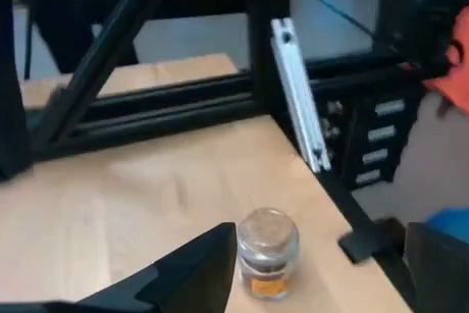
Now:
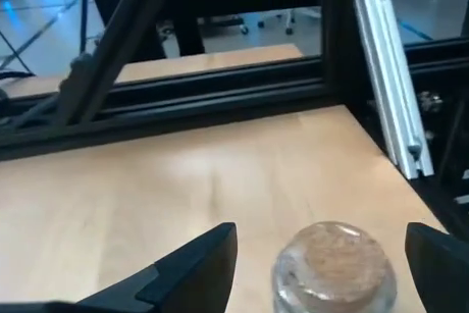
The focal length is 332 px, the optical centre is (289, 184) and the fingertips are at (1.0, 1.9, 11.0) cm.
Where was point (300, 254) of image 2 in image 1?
[250, 226]
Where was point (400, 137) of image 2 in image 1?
[307, 141]
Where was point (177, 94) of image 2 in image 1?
[137, 108]
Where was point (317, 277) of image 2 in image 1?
[259, 236]
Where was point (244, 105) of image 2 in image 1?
[193, 119]
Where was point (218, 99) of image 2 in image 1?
[172, 114]
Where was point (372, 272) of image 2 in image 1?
[286, 231]
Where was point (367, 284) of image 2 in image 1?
[284, 237]
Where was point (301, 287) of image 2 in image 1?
[252, 241]
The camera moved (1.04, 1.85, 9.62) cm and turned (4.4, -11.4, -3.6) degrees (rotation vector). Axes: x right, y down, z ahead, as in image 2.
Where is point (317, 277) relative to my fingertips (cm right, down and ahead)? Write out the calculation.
Match in image 1: (259, 236)
Lens distortion: small, but the parallax is too slight for a reliable depth
Depth by eye: about 9.5 cm
Right of the camera = (x - centre x) * depth / focal length = (317 - 289) * 9.5 / 332 = 0.8 cm
Down from the camera = (y - centre y) * depth / focal length = (277 - 184) * 9.5 / 332 = 2.7 cm
Offset = (right, down, depth) - fingertips = (0.8, 2.7, 9.5) - (1.0, 1.9, 11.0) = (-0.2, 0.8, -1.5) cm
Would the fingertips close on that exact spot? yes
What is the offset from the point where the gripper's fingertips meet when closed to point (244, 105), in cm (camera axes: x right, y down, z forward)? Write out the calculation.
Match in image 1: (193, 119)
Lens distortion: small
Corrected for the turn = (193, 119) rotated by (-4.4, 11.4, 3.6) degrees = (265, 143)
Disparity in y = 143 - 105 = 38 px
Pixels from centre = 143 - 184 = -41 px
Depth = (focal length * move down - pixels from centre * move ahead) / disparity = (332 * 1.85 - (-41) * 9.62) / 38 = (614.2 - (-394.42)) / 38 = 1008.62 / 38 = 26.5 cm
Right of the camera = (x - centre x) * depth / focal length = (244 - 289) * 26.5 / 332 = -3.6 cm
Down from the camera = (y - centre y) * depth / focal length = (105 - 184) * 26.5 / 332 = -6.3 cm
Offset = (right, down, depth) - fingertips = (-3.6, -6.3, 26.5) - (1.0, 1.9, 11.0) = (-4.6, -8.2, 15.5) cm
Would the fingertips close on that exact spot? no
